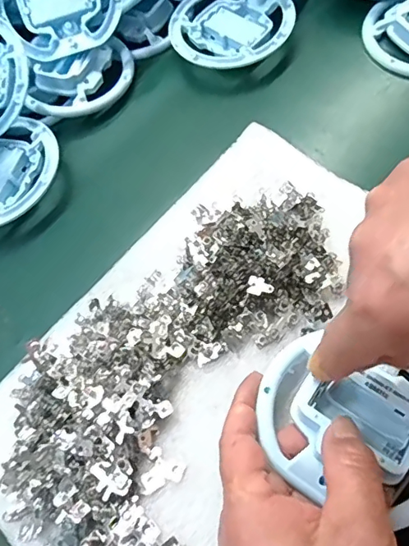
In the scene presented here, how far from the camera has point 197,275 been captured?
0.33 meters

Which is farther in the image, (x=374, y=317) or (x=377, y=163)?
(x=377, y=163)

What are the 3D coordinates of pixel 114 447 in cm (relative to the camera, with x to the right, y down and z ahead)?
(-4.9, 9.6, 28.1)

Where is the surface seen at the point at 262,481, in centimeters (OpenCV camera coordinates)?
(2.6, 9.3, 22.6)

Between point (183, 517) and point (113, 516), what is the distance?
0.04 meters

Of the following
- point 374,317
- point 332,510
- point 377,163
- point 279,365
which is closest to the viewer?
point 374,317

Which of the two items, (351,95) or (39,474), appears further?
(351,95)

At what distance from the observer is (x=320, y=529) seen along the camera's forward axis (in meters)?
0.21

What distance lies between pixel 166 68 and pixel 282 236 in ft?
0.74

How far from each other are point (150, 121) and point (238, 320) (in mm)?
211

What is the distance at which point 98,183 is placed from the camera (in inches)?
16.06

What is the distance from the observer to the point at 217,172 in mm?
369

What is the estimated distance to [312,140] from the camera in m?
0.38

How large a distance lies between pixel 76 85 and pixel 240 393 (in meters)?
0.29

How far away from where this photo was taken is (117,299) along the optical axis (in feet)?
1.10

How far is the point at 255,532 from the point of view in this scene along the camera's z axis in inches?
8.31

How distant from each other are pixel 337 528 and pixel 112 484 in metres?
0.12

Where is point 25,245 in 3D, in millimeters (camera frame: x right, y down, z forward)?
(-136, -21, 386)

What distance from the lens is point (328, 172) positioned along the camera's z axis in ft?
1.16

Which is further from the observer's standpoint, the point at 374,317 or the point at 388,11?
the point at 388,11

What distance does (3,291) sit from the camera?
0.37 metres

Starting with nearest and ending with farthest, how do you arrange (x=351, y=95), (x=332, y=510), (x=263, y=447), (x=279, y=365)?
(x=332, y=510)
(x=263, y=447)
(x=279, y=365)
(x=351, y=95)

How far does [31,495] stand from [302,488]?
0.15 metres
